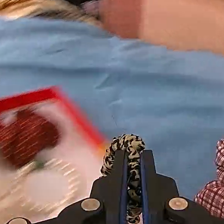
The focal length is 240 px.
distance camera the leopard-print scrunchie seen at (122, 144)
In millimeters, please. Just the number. 134
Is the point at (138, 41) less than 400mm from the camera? no
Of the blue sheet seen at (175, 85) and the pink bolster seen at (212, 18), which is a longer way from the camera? pink bolster
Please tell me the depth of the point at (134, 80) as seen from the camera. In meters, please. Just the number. 0.406
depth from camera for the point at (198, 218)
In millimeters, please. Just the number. 68
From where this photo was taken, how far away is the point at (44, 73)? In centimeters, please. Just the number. 39.4
